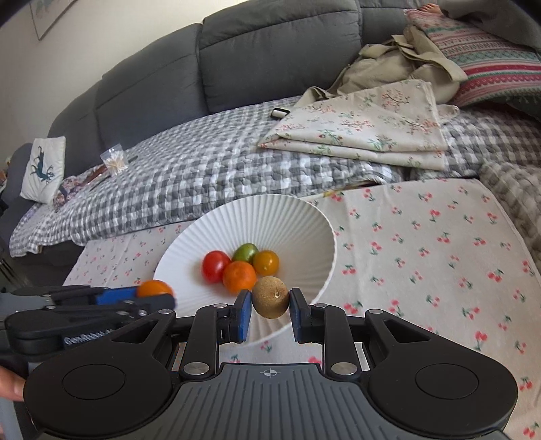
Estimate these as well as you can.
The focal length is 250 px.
Please compare the spot at x=213, y=276 and the spot at x=449, y=89 and say which is nearer to the camera. Answer: The spot at x=213, y=276
From the camera, how far is the spot at x=465, y=212, in centimeters? Answer: About 23.6 centimeters
how far away is the spot at x=398, y=258 from the camera in this shot
In centimeters, please. Answer: About 24.8 centimeters
What's the z-distance of the spot at x=355, y=42 from the camera, in centimeters? Answer: About 58.5 centimeters
Which is the more faraway one, the spot at x=365, y=280 or the spot at x=118, y=53? Answer: The spot at x=118, y=53
If you stretched a string from the spot at x=465, y=212 straight to the spot at x=118, y=53, how long would it be, in centimeters? Answer: About 152.2 centimeters
How far apart are the spot at x=398, y=258 and the spot at x=355, y=42 in real space, point to point, in centimeters? Answer: About 71.6 centimeters
